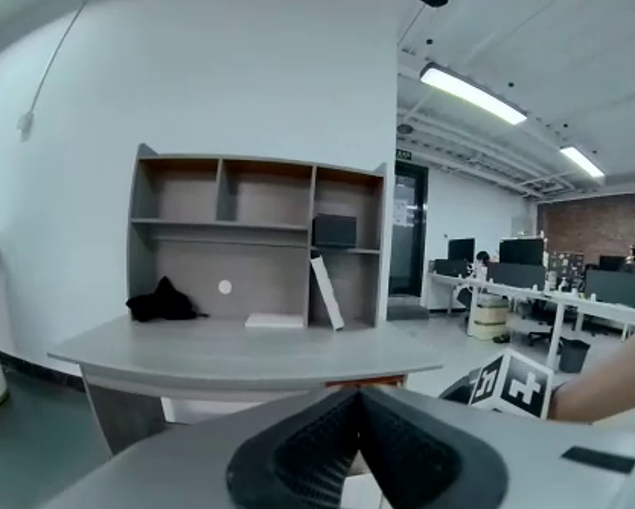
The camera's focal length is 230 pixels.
Operator: How far is the surface at (189, 198) from me, looking through this camera? Use metres. No need to be exact. Number only.
Robot: 0.8
Operator: Which lies at a shorter distance from the camera: the surface at (451, 322) or the surface at (407, 200)?
Robot: surface at (451, 322)
Operator: is the camera less than 0.6 m away from the surface at (314, 128)
Yes or no?
Robot: No
Operator: I need to know: is the surface at (523, 273) over 4 m from the camera? Yes or no?
Robot: No
